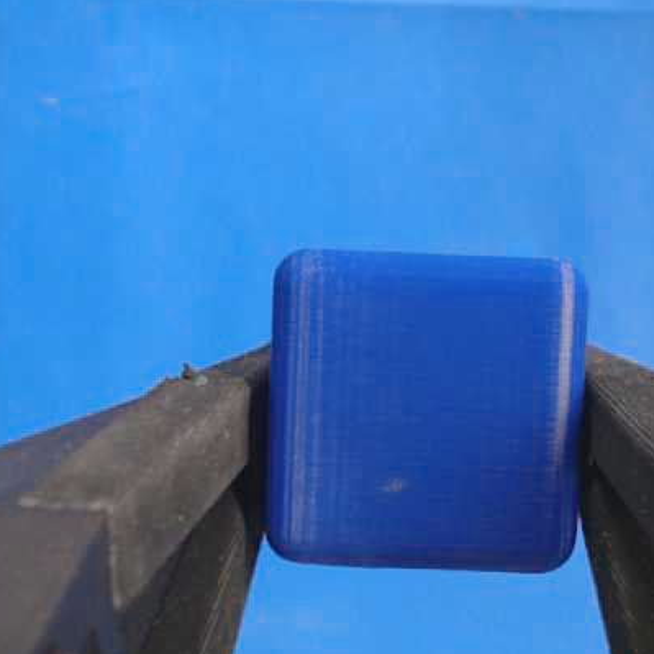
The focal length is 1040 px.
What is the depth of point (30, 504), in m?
0.094
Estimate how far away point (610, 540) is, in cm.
13.2
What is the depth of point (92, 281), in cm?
36.7
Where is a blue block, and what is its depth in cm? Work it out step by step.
Location: (425, 413)
Opposite edges: (418, 568), (431, 255)
Apparent size = √((431 − 418)² + (568 − 255)²) = 313 px
Actual size ≈ 4.1 cm
Depth = focal length × actual size / apparent size = 1040 × 4.1 / 313 = 13.6 cm
